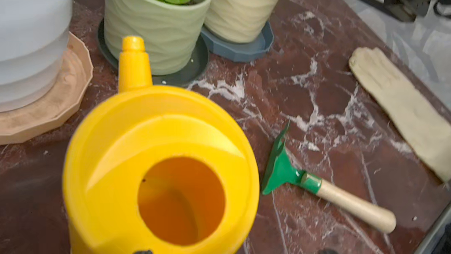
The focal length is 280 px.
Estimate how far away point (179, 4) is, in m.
0.28
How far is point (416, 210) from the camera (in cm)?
36.5
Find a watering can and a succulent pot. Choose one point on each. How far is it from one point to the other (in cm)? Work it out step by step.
Watering can: pixel (160, 167), depth ~ 14.3 cm
Succulent pot: pixel (169, 25), depth ~ 26.5 cm
Difference in the image plane ~ 10.1 cm
Depth difference = 26.5 - 14.3 = 12.2 cm
Distance = sqrt(difference in the image plane**2 + depth difference**2) = sqrt(10.1**2 + 12.2**2) = 15.8 cm
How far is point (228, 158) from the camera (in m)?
0.15
